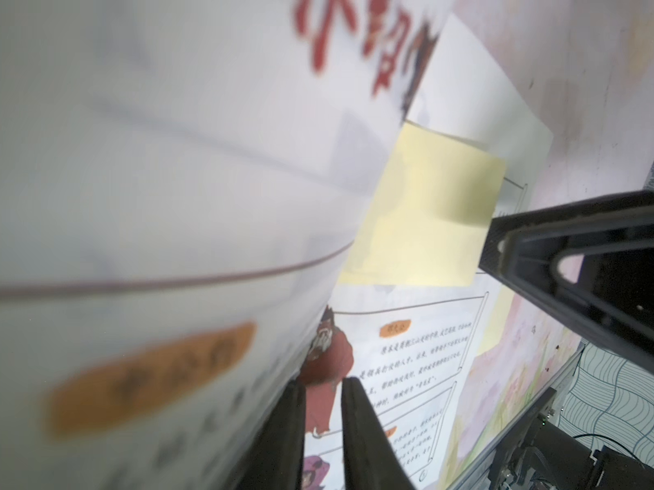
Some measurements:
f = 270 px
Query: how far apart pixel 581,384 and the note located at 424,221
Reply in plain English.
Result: Taking depth into account, pixel 581,384 and the note located at 424,221 are 72.3 centimetres apart.
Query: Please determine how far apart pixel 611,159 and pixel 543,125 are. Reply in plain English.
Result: The segment joining pixel 611,159 and pixel 543,125 has a length of 18.3 centimetres.
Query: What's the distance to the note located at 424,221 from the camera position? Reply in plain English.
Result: In this image, the depth of the note located at 424,221 is roughly 10.8 centimetres.
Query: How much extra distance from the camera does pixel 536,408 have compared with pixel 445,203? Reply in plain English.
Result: Compared with pixel 445,203, pixel 536,408 is farther from the lens by 27.6 centimetres.
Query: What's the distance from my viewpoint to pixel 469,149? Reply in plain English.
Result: The depth of pixel 469,149 is 11.1 centimetres.
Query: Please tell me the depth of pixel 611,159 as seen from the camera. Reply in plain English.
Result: Seen from the camera, pixel 611,159 lies at a depth of 25.8 centimetres.
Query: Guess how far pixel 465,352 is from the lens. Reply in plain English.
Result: Pixel 465,352 has a depth from the camera of 17.7 centimetres.
